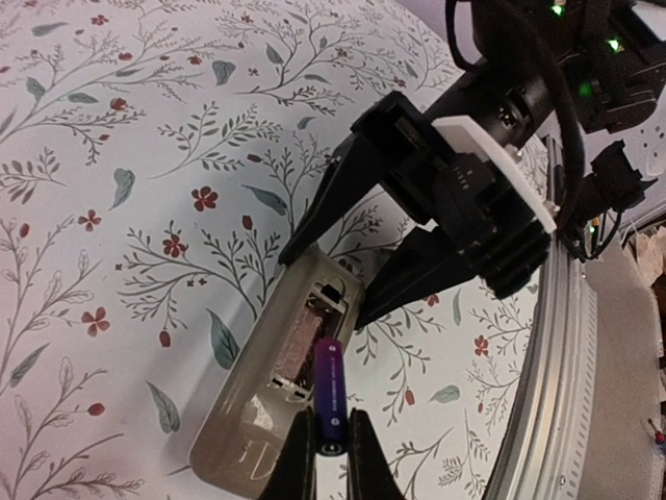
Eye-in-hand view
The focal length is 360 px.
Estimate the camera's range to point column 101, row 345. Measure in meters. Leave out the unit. 0.139
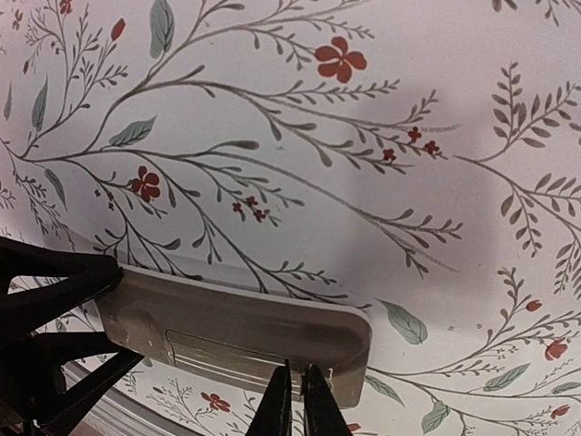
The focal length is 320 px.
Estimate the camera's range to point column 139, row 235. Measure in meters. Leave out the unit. 0.130
